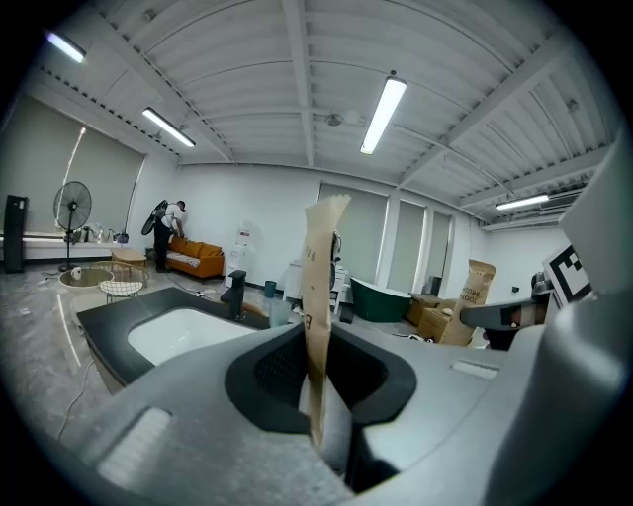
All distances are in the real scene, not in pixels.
> How much distance lies between point (x=183, y=227) and point (x=248, y=127), point to point?
Looks like 2.96 m.
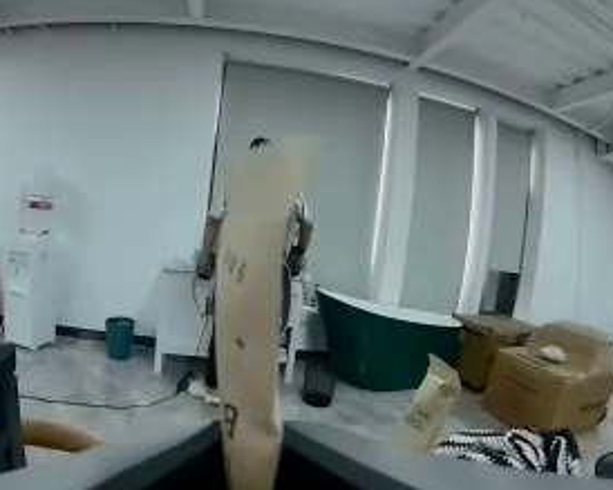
> How much distance lies between point (x=70, y=249) and point (x=90, y=144), point to point?
Looks like 0.91 m.
